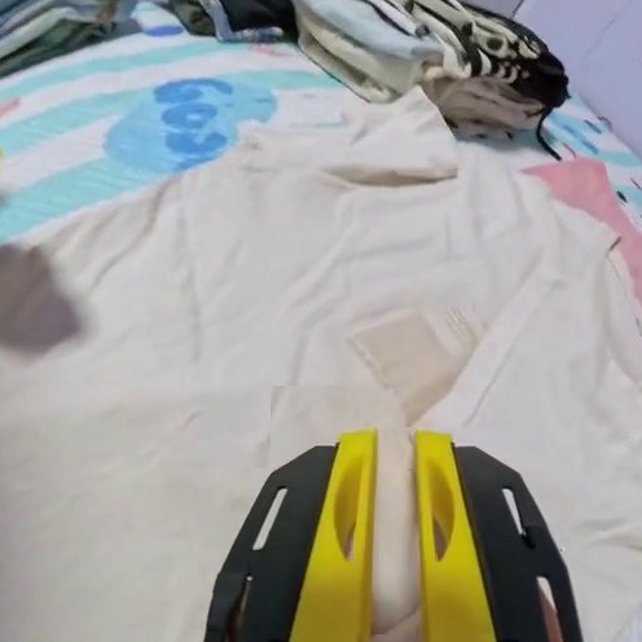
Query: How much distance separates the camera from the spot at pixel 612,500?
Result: ~18.5 cm
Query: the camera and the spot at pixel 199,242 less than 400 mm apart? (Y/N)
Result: Y
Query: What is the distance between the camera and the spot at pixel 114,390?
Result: ~17.6 cm
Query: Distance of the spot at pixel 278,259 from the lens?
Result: ~25.7 cm
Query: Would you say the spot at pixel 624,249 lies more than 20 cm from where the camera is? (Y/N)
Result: Y
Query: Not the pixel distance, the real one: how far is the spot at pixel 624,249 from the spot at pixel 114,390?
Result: ~54.8 cm
